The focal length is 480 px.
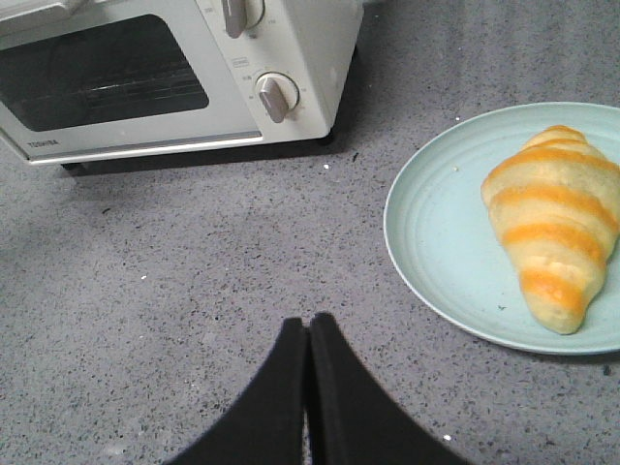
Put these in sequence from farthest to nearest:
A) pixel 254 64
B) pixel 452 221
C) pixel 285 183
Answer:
pixel 285 183 → pixel 254 64 → pixel 452 221

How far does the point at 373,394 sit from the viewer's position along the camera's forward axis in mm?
78

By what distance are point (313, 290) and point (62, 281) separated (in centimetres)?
24.5

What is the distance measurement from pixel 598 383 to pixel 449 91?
0.933 ft

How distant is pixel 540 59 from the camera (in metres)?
0.435

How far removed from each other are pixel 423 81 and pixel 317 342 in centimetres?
42.1

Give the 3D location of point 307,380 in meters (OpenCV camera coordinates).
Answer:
(0.000, 0.029, 0.088)

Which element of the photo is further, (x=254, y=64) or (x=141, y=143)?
(x=141, y=143)

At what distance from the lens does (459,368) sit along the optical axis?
0.904ft

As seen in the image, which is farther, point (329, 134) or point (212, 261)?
point (329, 134)

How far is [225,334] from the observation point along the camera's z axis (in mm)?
342

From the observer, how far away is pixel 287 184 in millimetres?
429

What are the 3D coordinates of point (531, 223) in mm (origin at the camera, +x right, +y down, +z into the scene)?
(130, 1, 279)

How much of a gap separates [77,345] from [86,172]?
0.794 ft

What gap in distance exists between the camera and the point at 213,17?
34.9cm

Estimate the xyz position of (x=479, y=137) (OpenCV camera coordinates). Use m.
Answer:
(0.133, -0.065, 0.372)

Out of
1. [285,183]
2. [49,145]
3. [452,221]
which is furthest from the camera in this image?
[49,145]

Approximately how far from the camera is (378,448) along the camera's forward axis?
0.063 meters

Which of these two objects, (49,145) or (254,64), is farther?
(49,145)

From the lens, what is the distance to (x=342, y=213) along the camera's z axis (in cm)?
38.5

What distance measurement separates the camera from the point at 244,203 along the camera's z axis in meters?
0.428

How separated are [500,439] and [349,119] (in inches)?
12.16

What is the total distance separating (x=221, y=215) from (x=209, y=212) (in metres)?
0.014
